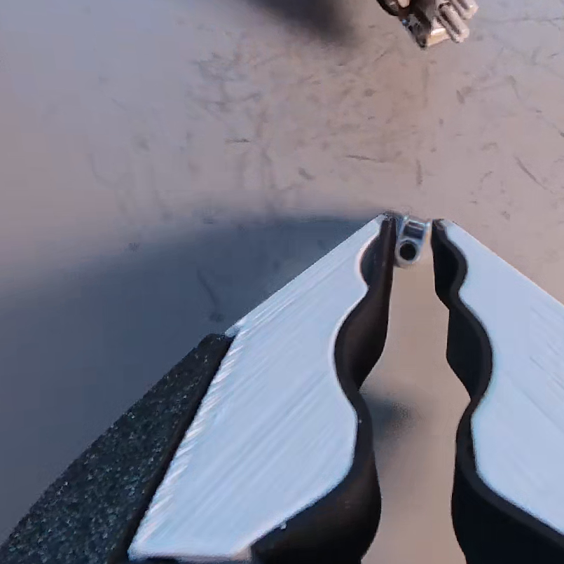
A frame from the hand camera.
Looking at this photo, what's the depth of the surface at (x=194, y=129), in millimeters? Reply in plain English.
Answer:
The surface at (x=194, y=129) lies at roughly 177 millimeters from the camera.
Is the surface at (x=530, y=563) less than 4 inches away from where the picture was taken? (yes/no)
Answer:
yes
